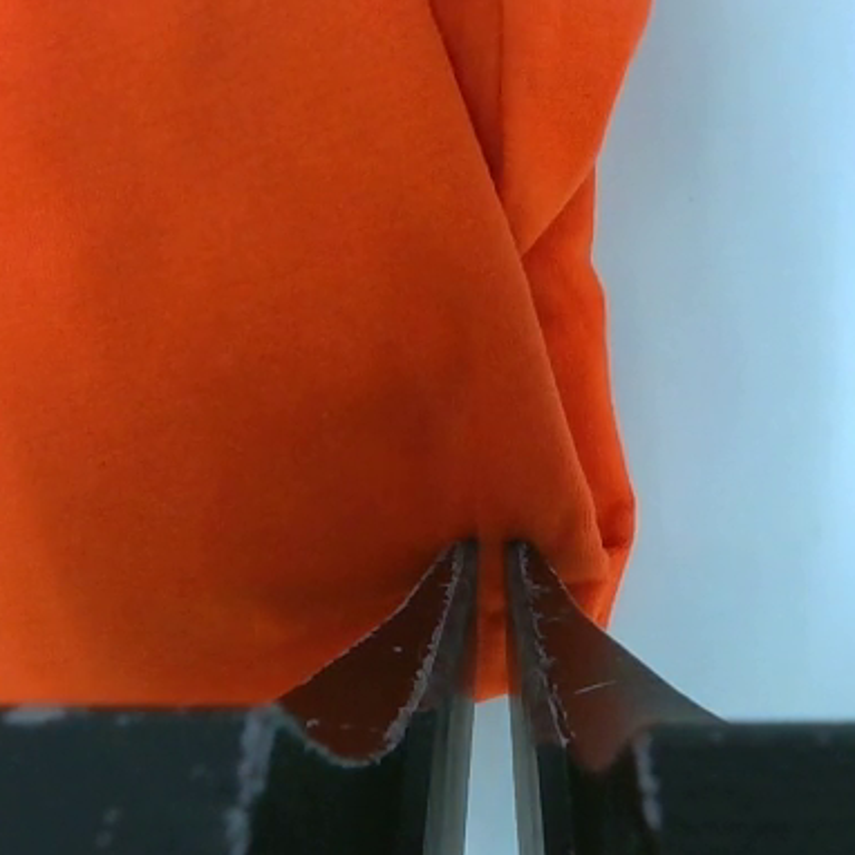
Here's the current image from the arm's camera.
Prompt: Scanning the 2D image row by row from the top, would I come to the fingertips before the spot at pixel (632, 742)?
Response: yes

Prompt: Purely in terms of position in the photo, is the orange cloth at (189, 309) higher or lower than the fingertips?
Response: higher

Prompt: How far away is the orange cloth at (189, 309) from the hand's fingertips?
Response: approx. 63 mm

